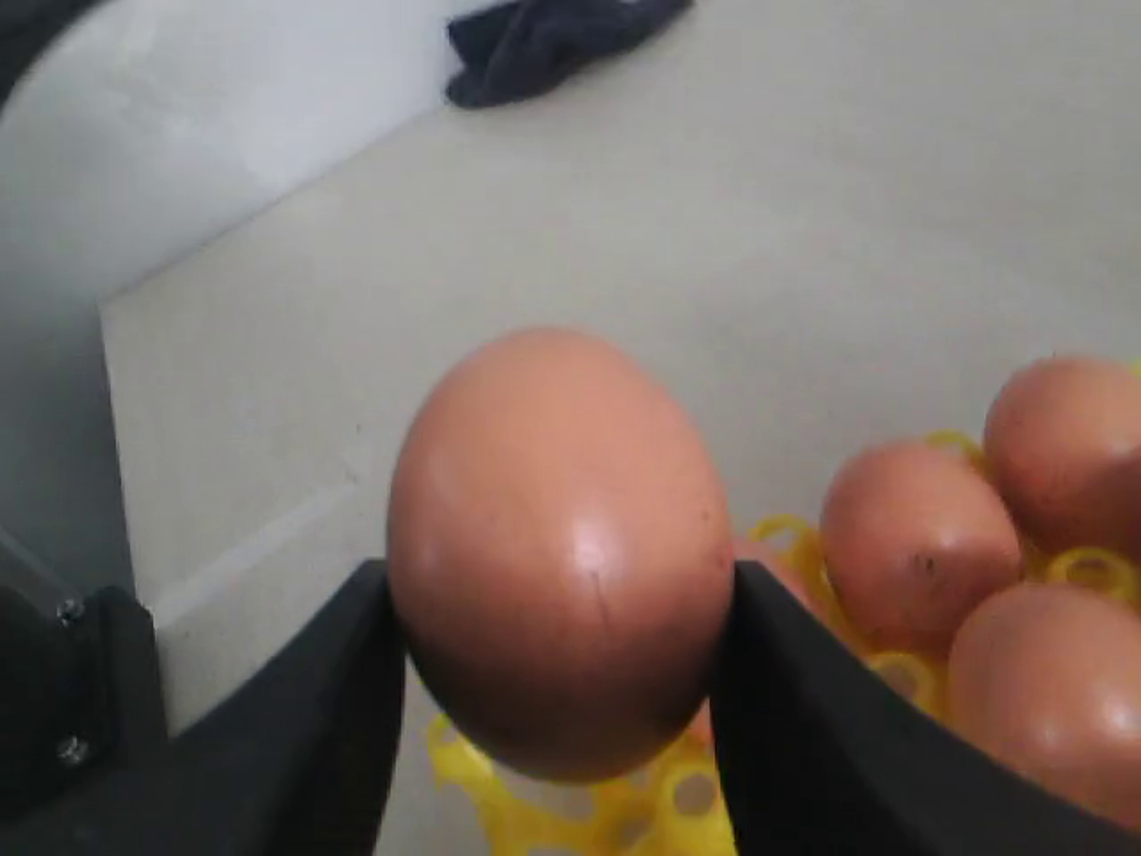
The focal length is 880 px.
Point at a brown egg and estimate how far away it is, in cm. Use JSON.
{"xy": [560, 535], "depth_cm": 9.8}
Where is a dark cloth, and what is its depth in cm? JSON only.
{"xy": [521, 45], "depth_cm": 67.6}
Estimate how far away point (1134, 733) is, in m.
0.14
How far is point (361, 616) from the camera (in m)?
0.10
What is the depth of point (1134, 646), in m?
0.15
